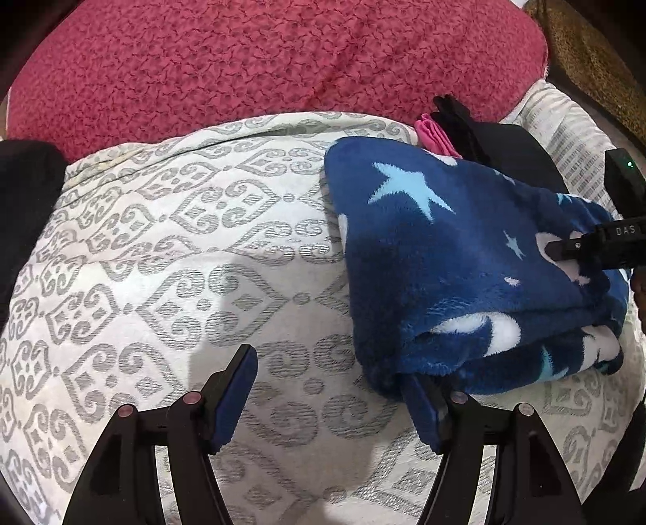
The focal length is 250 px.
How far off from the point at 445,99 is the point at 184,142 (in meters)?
0.423

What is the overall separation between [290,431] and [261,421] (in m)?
0.018

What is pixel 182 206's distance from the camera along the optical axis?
0.228 meters

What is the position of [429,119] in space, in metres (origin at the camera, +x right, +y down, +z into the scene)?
(0.180, -0.273, 0.332)

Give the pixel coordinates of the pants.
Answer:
(464,258)

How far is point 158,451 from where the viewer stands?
10.5 centimetres

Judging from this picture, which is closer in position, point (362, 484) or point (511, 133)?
point (362, 484)

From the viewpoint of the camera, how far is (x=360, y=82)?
294 millimetres

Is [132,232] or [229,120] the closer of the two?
[132,232]

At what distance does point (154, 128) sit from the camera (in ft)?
0.879

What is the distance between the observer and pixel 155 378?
13.4 cm

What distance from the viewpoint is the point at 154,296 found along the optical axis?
0.167 metres

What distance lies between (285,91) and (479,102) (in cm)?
37.9

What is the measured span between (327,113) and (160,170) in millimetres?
246

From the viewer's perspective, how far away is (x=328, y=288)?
7.20 inches

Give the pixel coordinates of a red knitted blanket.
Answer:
(263, 60)

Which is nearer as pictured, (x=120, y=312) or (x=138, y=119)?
(x=120, y=312)

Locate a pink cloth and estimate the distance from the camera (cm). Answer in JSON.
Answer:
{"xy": [436, 133], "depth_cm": 31.8}

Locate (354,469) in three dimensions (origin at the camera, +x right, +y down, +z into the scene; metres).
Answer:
(0.017, 0.107, 0.109)

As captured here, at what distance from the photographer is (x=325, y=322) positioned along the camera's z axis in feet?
0.546

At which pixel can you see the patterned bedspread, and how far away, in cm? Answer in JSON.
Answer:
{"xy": [181, 250], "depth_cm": 19.8}
